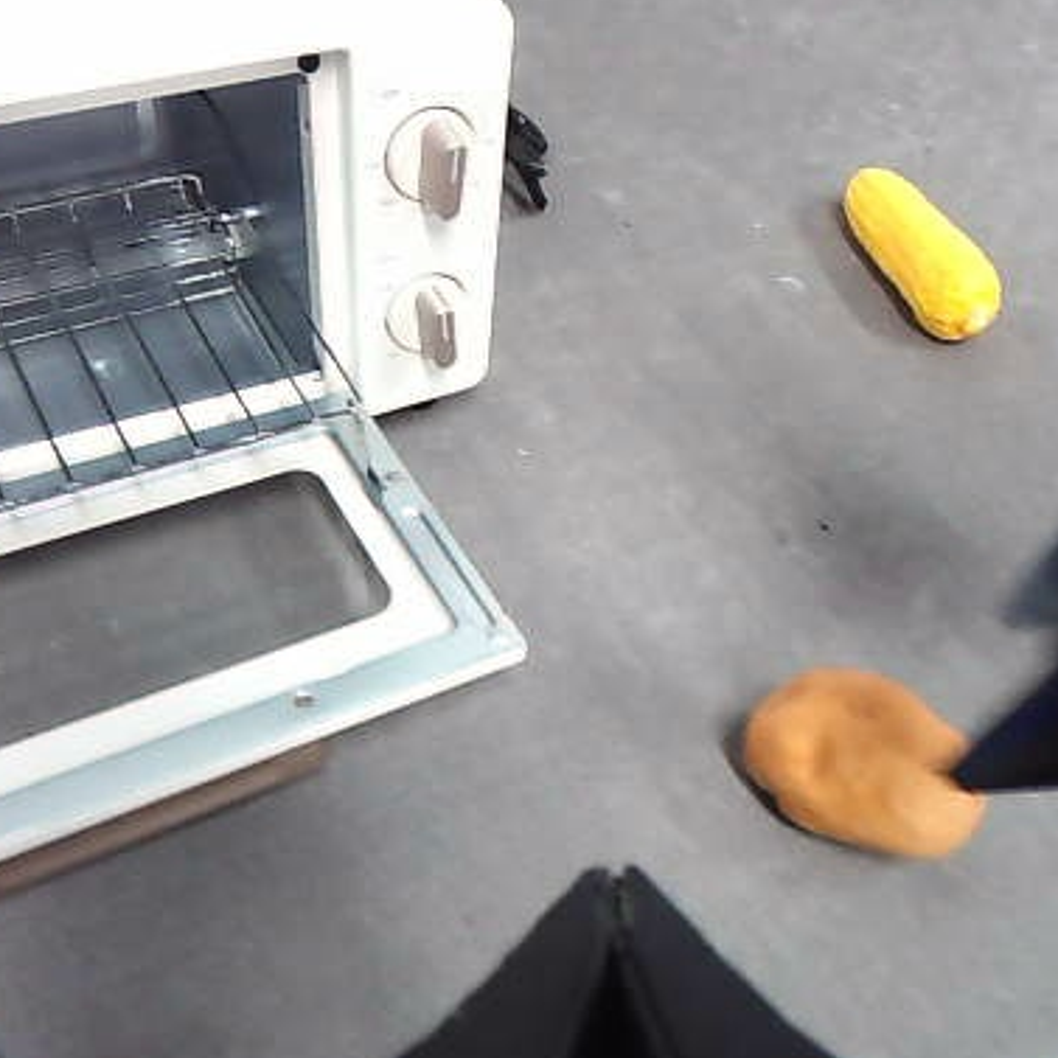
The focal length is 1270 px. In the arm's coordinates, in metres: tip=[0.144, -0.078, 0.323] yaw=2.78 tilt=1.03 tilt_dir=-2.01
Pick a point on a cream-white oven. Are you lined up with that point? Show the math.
Cream-white oven: pixel (397, 46)
Spot straight below the gripper: below the image
Offset right in the image ≈ -0.060 m
Offset up in the image ≈ 0.379 m
Image right, in the arm's axes = (cos(yaw), sin(yaw)) = (cos(2.78), sin(2.78)) = (-0.935, 0.354)
Image up, in the arm's axes = (-sin(yaw), cos(yaw)) = (-0.354, -0.935)
Move = offset right × image right + offset up × image up = -0.060 × (-0.935, 0.354) + 0.379 × (-0.354, -0.935) = (-0.078, -0.376) m
New position = tip + move = (0.144, -0.078) + (-0.078, -0.376) = (0.066, -0.454) m
Length of the move = √((-0.078)² + (-0.376)²) = 0.384 m
Lined up (within 0.02 m)? 0.384 ≥ 0.02, so no
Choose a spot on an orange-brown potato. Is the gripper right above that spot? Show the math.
Orange-brown potato: pixel (857, 767)
Spot straight below the gripper: below the image
Offset right in the image ≈ 0.123 m
Offset up in the image ≈ 0.203 m
Image right, in the arm's axes = (cos(yaw), sin(yaw)) = (cos(2.78), sin(2.78)) = (-0.935, 0.354)
Image up, in the arm's axes = (-sin(yaw), cos(yaw)) = (-0.354, -0.935)
Move = offset right × image right + offset up × image up = 0.123 × (-0.935, 0.354) + 0.203 × (-0.354, -0.935) = (-0.187, -0.146) m
New position = tip + move = (0.144, -0.078) + (-0.187, -0.146) = (-0.043, -0.224) m
Length of the move = √((-0.187)² + (-0.146)²) = 0.237 m
Lined up (within 0.02 m)? 0.237 ≥ 0.02, so no
